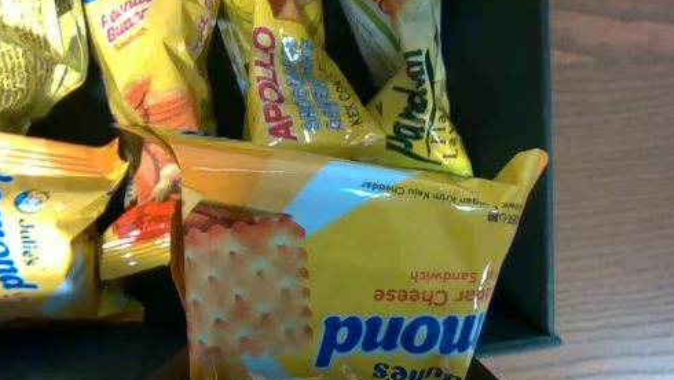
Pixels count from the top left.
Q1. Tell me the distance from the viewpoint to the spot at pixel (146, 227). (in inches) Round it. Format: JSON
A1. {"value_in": 6}

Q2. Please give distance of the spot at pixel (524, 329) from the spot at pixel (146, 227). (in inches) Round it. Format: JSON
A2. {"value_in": 5}

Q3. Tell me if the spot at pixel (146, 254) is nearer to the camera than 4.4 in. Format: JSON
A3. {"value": false}

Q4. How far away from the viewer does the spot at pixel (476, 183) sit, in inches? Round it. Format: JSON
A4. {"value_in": 3}

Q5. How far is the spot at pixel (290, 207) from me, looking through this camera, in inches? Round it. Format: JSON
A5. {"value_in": 3}

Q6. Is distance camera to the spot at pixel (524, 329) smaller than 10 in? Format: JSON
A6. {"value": true}

